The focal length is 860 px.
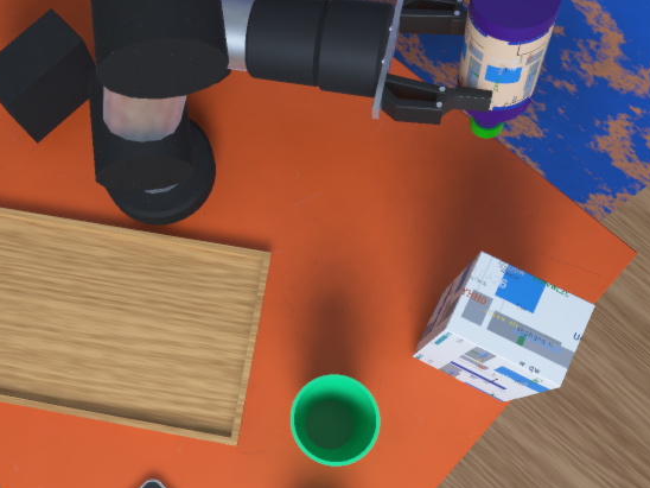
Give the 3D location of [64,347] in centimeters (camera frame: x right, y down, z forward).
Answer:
(-24.7, 9.8, 79.6)

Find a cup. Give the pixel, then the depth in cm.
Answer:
(335, 420), 79.1 cm

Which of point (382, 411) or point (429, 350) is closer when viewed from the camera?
point (429, 350)

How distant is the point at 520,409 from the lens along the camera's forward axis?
1.644m

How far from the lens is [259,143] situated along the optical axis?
2.813 ft

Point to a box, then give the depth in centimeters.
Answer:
(504, 330), 64.8 centimeters

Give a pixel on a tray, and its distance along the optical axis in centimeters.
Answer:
(106,323), 80.3 centimeters

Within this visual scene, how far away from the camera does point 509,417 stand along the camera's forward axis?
1640 millimetres

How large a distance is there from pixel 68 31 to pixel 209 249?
243 millimetres

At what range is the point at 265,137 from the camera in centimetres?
85.9

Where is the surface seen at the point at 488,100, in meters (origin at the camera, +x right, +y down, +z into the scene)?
(0.130, -0.115, 0.699)

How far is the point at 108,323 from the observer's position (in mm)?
804

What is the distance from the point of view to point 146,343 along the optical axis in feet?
2.627

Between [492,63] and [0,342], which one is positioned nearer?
[492,63]

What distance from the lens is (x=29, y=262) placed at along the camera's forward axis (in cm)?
81.4

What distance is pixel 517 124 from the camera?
1469mm

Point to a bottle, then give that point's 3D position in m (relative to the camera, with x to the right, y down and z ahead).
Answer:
(507, 38), at (0.133, -0.150, 0.639)

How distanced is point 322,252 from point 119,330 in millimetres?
209

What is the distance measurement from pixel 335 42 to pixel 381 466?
1.241 feet

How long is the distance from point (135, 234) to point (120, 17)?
347 mm
